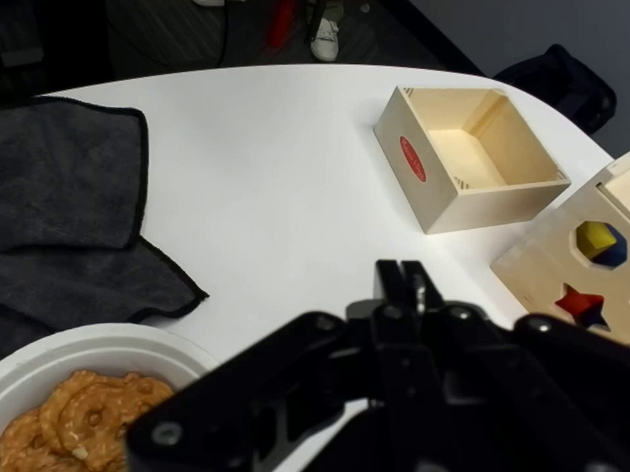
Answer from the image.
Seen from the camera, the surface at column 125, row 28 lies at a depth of 1632 mm.
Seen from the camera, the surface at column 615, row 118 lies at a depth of 1506 mm.
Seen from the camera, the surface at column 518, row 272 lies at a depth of 419 mm.
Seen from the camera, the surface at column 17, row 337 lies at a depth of 286 mm.
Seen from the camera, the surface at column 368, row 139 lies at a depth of 493 mm.
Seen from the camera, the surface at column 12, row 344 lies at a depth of 283 mm.
